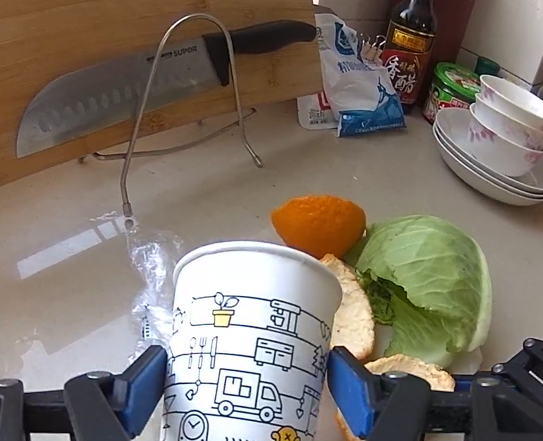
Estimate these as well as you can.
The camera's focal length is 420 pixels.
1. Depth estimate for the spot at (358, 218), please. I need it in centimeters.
31.3
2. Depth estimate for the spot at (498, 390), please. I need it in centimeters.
8.4
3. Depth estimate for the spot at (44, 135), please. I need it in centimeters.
26.3
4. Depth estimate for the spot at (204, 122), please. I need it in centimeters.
46.8
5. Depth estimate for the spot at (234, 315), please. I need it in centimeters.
13.1
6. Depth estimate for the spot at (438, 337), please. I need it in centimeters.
25.2
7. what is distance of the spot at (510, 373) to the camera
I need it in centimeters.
20.5
